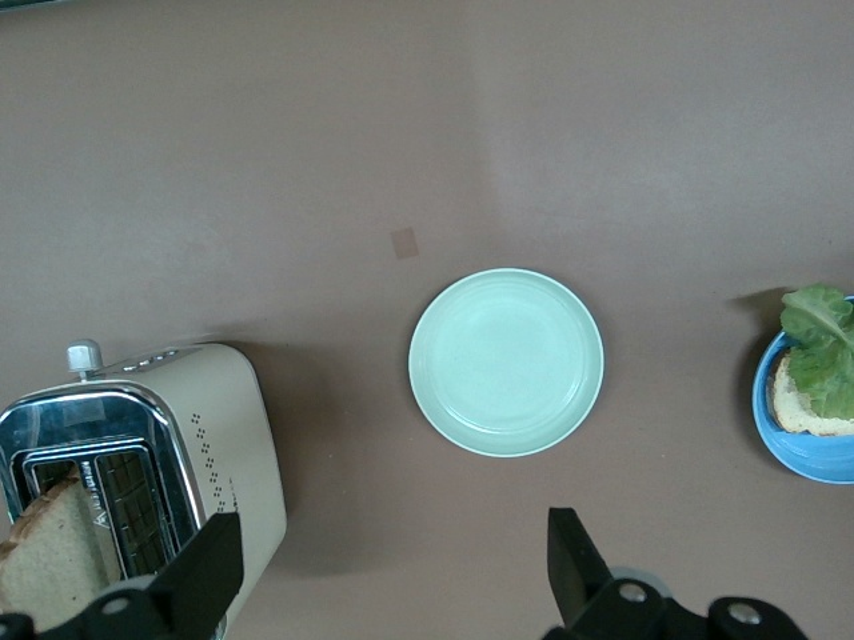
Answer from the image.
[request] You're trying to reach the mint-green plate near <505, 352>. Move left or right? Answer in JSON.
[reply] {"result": "right"}
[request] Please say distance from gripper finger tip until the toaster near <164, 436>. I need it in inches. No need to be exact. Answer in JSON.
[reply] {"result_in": 12}
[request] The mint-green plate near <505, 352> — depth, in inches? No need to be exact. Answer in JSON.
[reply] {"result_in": 21}
